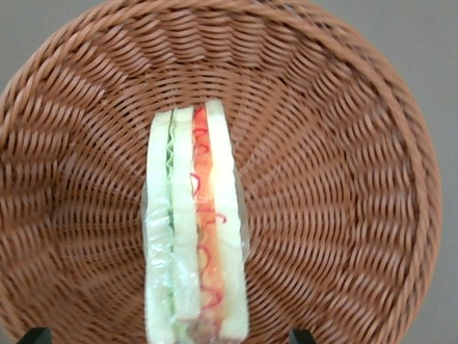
Query: To get to the basket near (55,108) in this view, which way must the sandwich near (195,235) slide, left or right?
Result: left
Query: Down or up — which way should the gripper shift in the frame to retreat from the basket near (55,108)?
Result: down
Query: In the photo, which way is toward the sandwich near (195,235) for the gripper, vertically speaking?
Result: up
